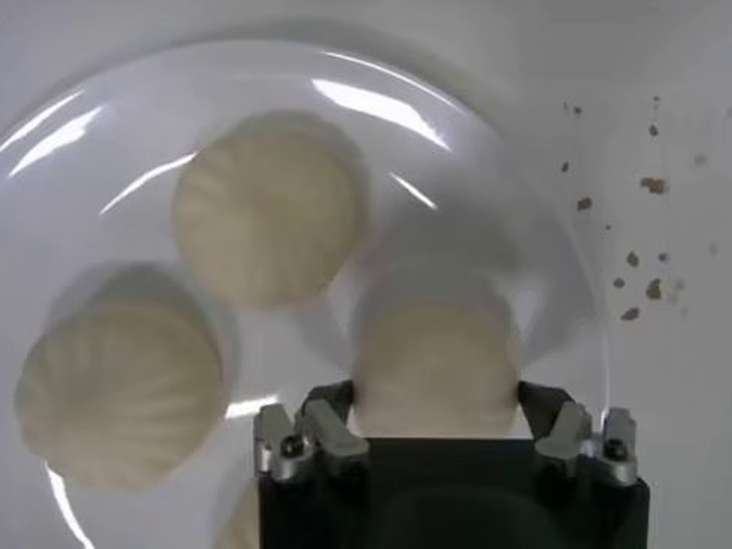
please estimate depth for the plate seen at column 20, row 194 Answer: 23.1 centimetres.
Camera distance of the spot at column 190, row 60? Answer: 22.6 centimetres.
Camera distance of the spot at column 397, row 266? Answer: 24.5 centimetres.
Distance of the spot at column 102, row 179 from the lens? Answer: 23.5 centimetres.
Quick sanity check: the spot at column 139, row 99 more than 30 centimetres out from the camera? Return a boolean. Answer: False
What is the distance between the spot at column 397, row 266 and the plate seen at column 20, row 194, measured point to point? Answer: 17.2 centimetres.
